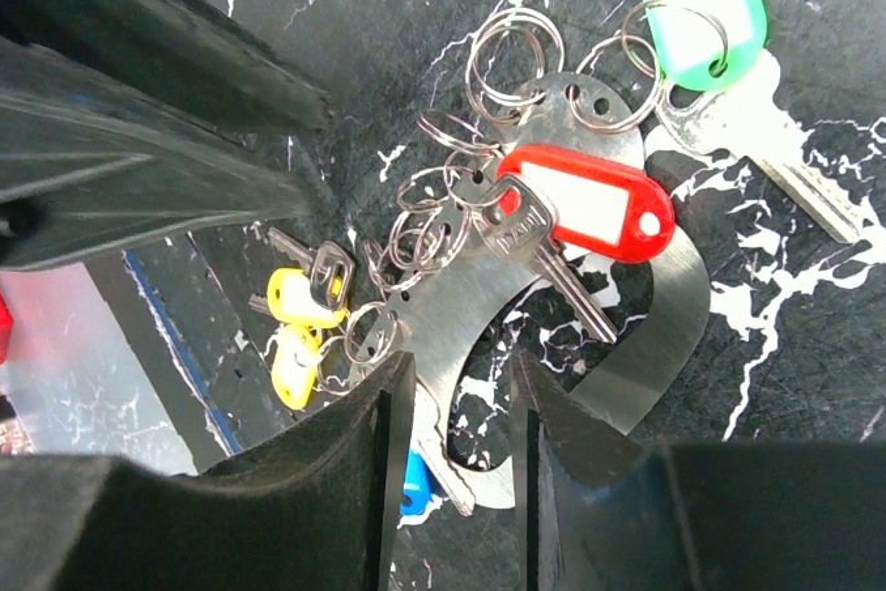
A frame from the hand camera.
<question>In a depth visualization where nearer surfaces are drawn brighter, which would appear brighter, the yellow tag at (293,306) or the green-tagged key at (708,1)?</question>
<answer>the green-tagged key</answer>
<question>A tight bounding box around the yellow tag at (293,306) must grow to also include the red tag at (612,204). Which side edge has to be pushed outward, the left or right one?</question>
<answer>right</answer>
<question>In a left-to-right mirrored copy of this picture, which half holds the red tag at (612,204): left or right?</question>
<answer>left</answer>
<question>If the image is cropped to the columns between its right edge and the green-tagged key at (708,1)'s center, is the yellow tag at (293,306)'s center inside the crop?</question>
<answer>no</answer>
<question>Suppose the green-tagged key at (708,1) and a cup placed at the exact middle of the image trade positions. Which way does the cup travel, left or right?</question>
<answer>right</answer>
<question>After exchanging the positions of the yellow tag at (293,306) and the silver key at (735,120), would the camera see the silver key at (735,120) as the more distant of the two?</question>
<answer>yes</answer>
